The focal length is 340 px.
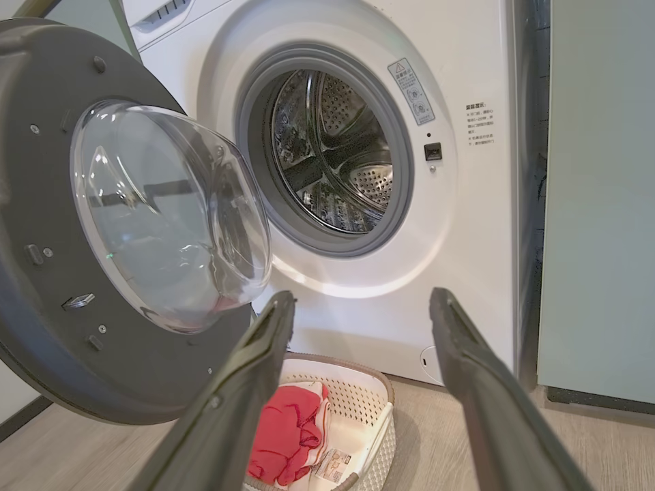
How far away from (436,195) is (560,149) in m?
0.161

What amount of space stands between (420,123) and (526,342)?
1.365ft

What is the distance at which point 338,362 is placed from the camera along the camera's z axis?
0.607m

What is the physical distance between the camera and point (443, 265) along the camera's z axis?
1.615 feet

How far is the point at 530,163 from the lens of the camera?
39.6 centimetres

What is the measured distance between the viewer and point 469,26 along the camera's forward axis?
1.080ft

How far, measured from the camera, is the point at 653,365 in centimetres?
40.9

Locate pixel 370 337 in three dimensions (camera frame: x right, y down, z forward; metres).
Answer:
(0.087, 0.187, 0.671)

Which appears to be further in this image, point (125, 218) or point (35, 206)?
point (125, 218)

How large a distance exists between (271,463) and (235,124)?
554mm

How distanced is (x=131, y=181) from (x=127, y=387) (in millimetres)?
201

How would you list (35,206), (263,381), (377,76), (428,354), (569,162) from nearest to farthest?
(263,381)
(35,206)
(569,162)
(377,76)
(428,354)

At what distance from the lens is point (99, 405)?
29.0cm

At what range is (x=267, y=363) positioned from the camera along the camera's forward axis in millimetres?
78

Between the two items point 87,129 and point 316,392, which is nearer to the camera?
point 87,129

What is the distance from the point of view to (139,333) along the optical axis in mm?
339

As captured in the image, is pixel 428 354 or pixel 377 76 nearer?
pixel 377 76

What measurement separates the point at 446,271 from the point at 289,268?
13.04 inches

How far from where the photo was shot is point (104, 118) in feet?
1.154

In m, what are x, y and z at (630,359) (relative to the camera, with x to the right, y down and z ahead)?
(0.424, 0.161, 0.422)

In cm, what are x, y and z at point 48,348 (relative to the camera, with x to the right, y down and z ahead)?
(-20.0, 7.4, 25.1)

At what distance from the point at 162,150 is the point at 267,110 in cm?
24.8

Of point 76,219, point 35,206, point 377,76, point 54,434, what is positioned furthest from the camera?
point 54,434
